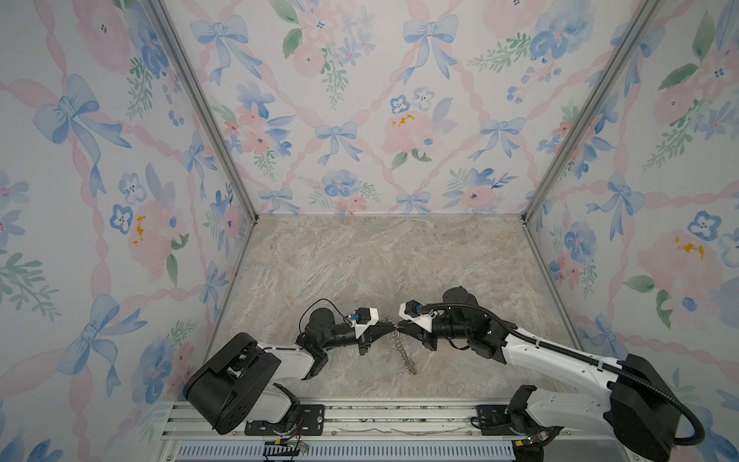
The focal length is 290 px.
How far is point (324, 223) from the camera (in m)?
1.211
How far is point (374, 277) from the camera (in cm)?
104.3
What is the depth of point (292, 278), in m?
1.038
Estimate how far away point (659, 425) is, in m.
0.413
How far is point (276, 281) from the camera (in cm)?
103.5
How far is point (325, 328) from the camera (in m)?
0.653
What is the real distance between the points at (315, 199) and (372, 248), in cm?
32.2
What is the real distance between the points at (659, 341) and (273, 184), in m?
1.267
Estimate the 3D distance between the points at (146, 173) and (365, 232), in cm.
72.3
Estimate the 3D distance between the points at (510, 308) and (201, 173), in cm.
110.2
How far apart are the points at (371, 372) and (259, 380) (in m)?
0.455
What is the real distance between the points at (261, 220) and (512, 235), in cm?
104.8
